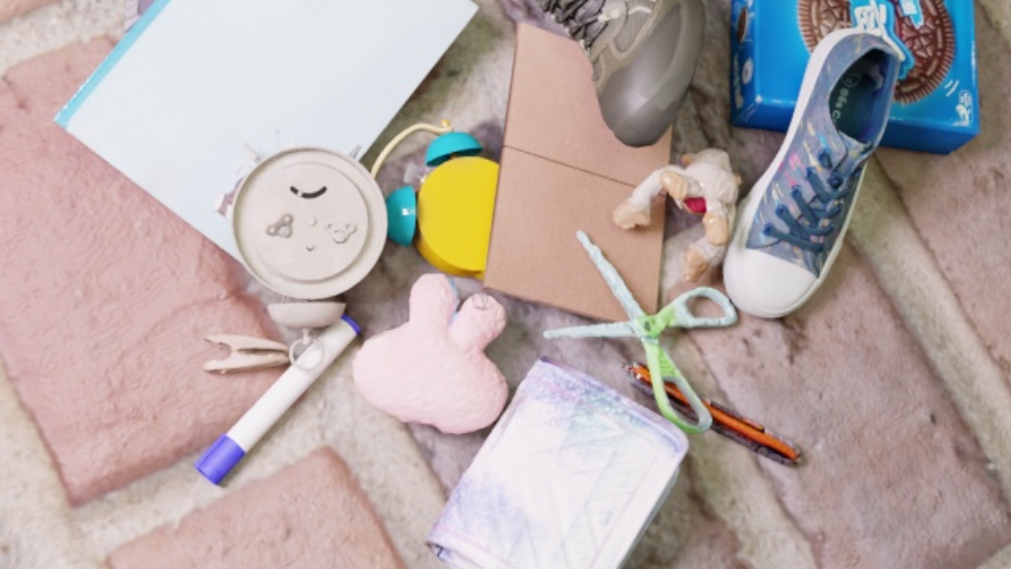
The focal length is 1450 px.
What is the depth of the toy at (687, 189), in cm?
109.4
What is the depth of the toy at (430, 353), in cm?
100.5
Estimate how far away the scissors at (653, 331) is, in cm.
105.8
